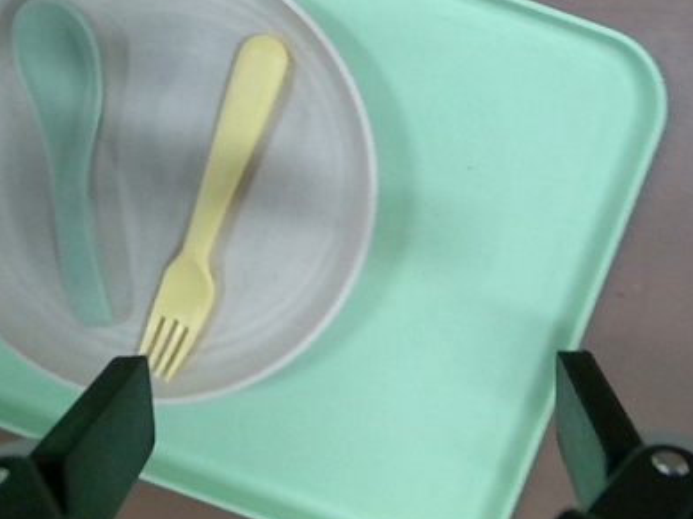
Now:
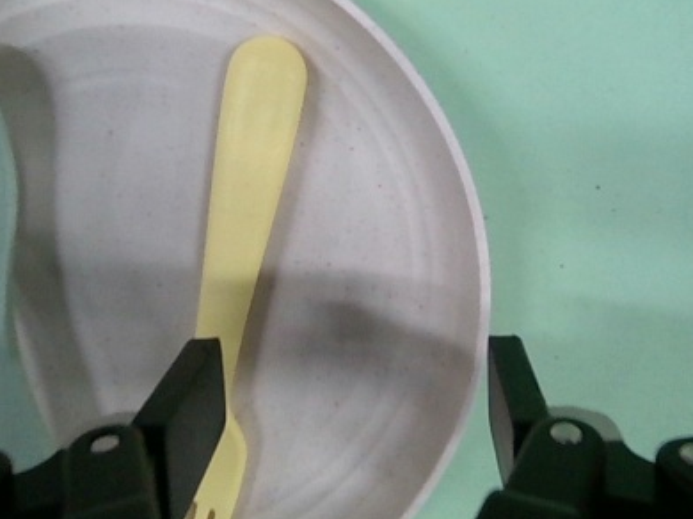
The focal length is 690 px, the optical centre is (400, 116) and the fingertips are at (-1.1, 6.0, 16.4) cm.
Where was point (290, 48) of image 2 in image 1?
[279, 45]
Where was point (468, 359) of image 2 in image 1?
[361, 236]
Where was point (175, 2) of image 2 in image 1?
[213, 5]
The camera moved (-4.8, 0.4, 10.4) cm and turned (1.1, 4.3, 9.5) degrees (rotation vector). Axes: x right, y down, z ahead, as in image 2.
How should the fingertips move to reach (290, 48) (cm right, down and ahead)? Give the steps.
In image 1: (279, 45)
Lens distortion: small
Corrected for the turn = (279, 45) rotated by (-1.1, -4.3, -9.5) degrees = (216, 83)
Disparity in x = 216 - 290 = -74 px
Pixels from centre = 216 - 400 = -184 px
Depth = (focal length * move right - pixels from centre * move ahead) / disparity = (690 * (-4.8) - (-184) * 10.4) / (-74) = (-3312 - (-1913.6)) / (-74) = -1398.4 / (-74) = 18.9 cm
Right of the camera = (x - centre x) * depth / focal length = (290 - 400) * 18.9 / 690 = -3.0 cm
Down from the camera = (y - centre y) * depth / focal length = (48 - 116) * 18.9 / 690 = -1.9 cm
Offset = (right, down, depth) - fingertips = (-3.0, -1.9, 18.9) - (-1.1, 6.0, 16.4) = (-1.9, -7.9, 2.5) cm
Between the fingers? no
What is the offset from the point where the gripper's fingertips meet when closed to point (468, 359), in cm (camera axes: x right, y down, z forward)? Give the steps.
In image 1: (361, 236)
Lens distortion: small
Corrected for the turn = (361, 236) rotated by (-1.1, -4.3, -9.5) degrees = (330, 260)
Disparity in x = 330 - 468 = -138 px
Pixels from centre = 330 - 400 = -70 px
Depth = (focal length * move right - pixels from centre * move ahead) / disparity = (690 * (-4.8) - (-70) * 10.4) / (-138) = (-3312 - (-728)) / (-138) = -2584 / (-138) = 18.7 cm
Right of the camera = (x - centre x) * depth / focal length = (468 - 400) * 18.7 / 690 = 1.8 cm
Down from the camera = (y - centre y) * depth / focal length = (359 - 116) * 18.7 / 690 = 6.6 cm
Offset = (right, down, depth) - fingertips = (1.8, 6.6, 18.7) - (-1.1, 6.0, 16.4) = (2.9, 0.6, 2.3) cm
Between the fingers? no
